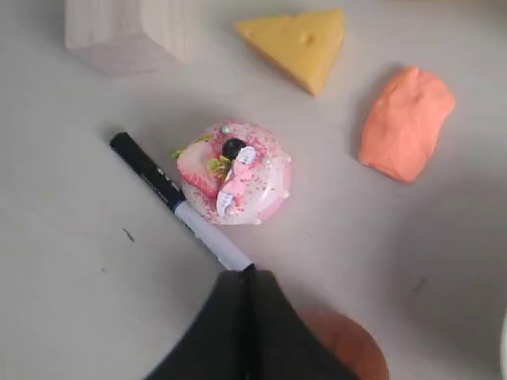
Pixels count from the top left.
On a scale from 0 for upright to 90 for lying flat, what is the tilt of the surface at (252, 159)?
~54 degrees

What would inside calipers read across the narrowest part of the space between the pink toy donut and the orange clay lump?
~4.2 centimetres

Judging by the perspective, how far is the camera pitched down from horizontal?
~69 degrees

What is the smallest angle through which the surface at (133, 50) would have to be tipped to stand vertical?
~0 degrees

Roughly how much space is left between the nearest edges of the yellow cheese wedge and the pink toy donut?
~3.5 centimetres

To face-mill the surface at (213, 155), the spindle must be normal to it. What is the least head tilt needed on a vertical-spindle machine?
~28 degrees

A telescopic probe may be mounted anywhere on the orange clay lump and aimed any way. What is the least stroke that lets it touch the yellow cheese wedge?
~3.3 centimetres

